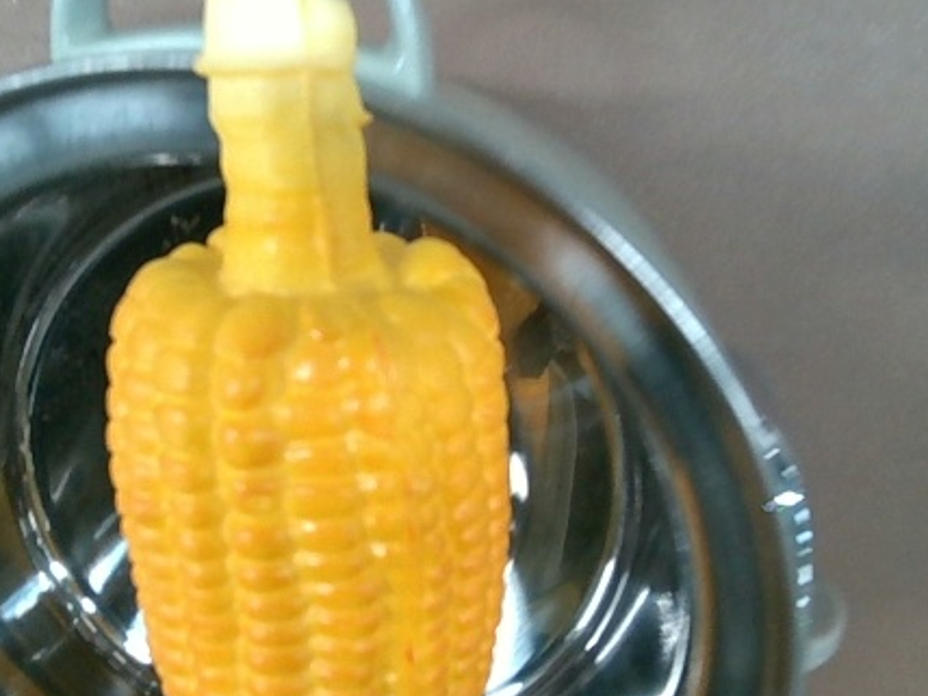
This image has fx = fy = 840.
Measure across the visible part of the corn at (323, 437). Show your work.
Physical size ≈ 4.9 cm
Opposite edges: (109, 437), (506, 437)
Size in the image = 506 − 109 = 397 px
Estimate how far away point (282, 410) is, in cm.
9.4
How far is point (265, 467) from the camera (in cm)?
9.4
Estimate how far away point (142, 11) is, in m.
0.275
